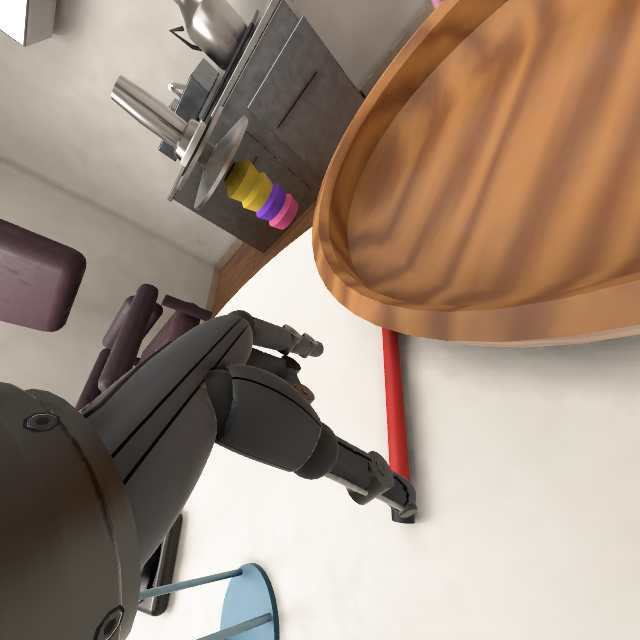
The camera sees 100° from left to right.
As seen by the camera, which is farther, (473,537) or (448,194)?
(448,194)

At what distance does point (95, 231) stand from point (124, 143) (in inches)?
35.38

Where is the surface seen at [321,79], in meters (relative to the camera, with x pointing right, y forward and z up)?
(0.009, 1.594, 1.443)

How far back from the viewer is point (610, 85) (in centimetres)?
19.3

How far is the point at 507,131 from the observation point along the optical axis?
0.242m

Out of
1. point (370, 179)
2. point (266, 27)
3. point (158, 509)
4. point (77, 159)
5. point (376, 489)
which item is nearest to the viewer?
point (158, 509)

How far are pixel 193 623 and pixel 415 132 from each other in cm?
67.0

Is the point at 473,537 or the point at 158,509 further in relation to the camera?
the point at 473,537

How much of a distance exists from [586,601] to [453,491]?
0.230 ft

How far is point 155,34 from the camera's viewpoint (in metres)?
1.860

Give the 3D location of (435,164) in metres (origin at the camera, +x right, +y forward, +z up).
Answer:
(0.126, 0.291, 0.170)

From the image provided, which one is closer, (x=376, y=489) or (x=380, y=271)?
(x=376, y=489)

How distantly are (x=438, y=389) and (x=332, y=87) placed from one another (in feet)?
6.707

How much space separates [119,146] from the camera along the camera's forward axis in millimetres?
2379

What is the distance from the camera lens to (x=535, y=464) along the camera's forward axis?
163 mm

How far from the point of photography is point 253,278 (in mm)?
615

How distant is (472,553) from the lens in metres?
0.169

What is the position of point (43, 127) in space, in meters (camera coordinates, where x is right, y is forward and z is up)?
(-2.314, 2.223, 1.611)

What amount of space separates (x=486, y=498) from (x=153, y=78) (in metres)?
3.050

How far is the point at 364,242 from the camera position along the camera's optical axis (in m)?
0.300

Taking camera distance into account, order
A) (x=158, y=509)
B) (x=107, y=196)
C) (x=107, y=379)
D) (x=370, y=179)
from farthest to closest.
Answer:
(x=107, y=196), (x=107, y=379), (x=370, y=179), (x=158, y=509)

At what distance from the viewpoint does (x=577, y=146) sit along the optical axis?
0.637 ft

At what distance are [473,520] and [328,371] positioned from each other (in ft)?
0.616
